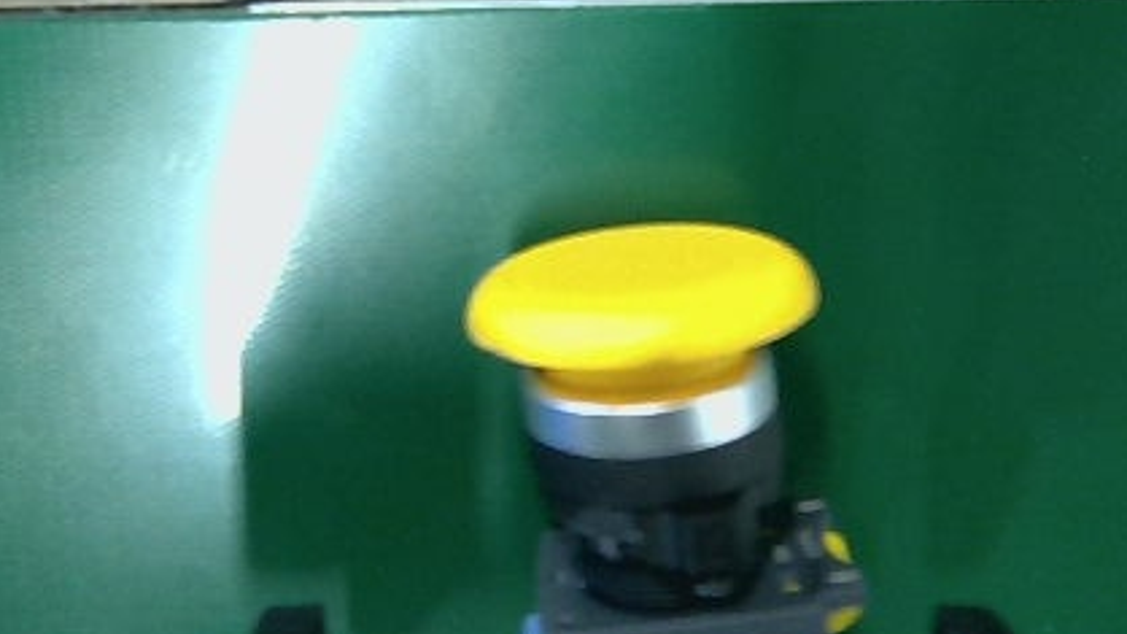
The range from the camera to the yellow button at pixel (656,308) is 14.8 cm.
